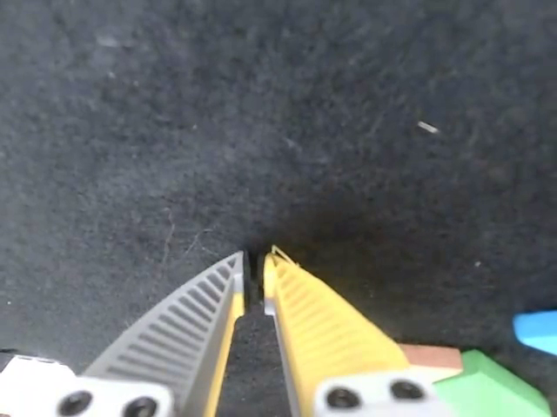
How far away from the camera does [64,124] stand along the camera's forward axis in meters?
0.088

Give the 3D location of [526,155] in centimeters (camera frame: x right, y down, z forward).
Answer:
(4.7, -0.9, 7.2)

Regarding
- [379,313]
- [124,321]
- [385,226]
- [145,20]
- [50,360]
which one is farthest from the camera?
[50,360]

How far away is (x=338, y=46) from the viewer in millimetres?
65

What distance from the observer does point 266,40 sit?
6.7 centimetres

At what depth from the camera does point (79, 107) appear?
8.4cm

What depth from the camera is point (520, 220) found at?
0.082m

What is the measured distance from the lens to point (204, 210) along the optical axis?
3.85 inches

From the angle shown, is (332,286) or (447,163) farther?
(332,286)

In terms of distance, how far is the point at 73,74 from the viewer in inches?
3.08

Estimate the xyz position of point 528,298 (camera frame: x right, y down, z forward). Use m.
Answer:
(0.063, 0.023, 0.097)

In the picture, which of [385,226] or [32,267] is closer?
[385,226]

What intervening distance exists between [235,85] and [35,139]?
5.2cm

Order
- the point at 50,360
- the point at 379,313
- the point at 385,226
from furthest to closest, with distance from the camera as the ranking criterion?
the point at 50,360 > the point at 379,313 > the point at 385,226

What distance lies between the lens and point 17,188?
106mm

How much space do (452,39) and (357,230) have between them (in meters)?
0.045

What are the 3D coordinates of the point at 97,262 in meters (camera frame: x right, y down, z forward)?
(-0.053, 0.018, 0.123)

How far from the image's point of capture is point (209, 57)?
0.232 ft

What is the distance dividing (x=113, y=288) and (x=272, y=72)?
0.315 ft

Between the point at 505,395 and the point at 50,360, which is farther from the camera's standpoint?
the point at 50,360

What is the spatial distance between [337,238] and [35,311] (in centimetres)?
12.9

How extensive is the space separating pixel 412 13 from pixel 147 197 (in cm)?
7.0
